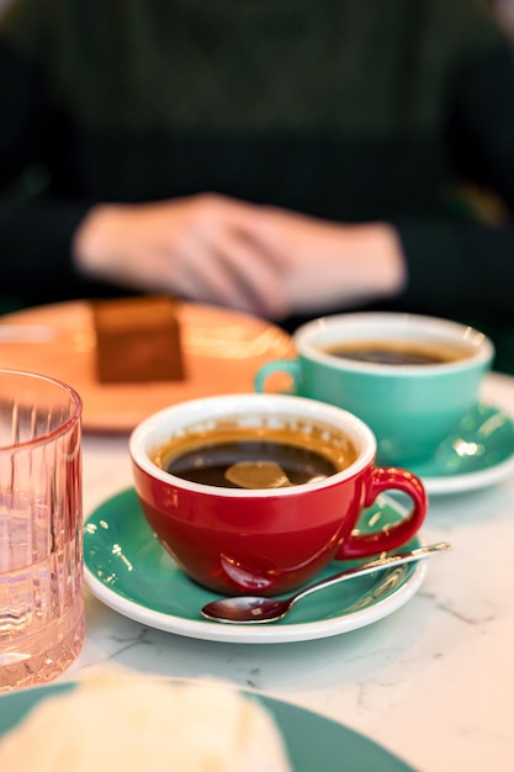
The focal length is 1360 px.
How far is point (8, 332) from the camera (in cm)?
82.3
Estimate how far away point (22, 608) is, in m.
0.489
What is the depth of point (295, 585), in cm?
53.6
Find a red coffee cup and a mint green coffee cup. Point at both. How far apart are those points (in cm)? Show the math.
Red coffee cup: at (265, 517), depth ≈ 50.5 cm
Mint green coffee cup: at (396, 381), depth ≈ 64.1 cm
Gap across the image ≈ 8.1 cm
Depth gap = 64.1 - 50.5 = 13.6 cm
Straight-line distance = √(gap across the image² + depth gap²) = √(8.1² + 13.6²) = 15.8 cm
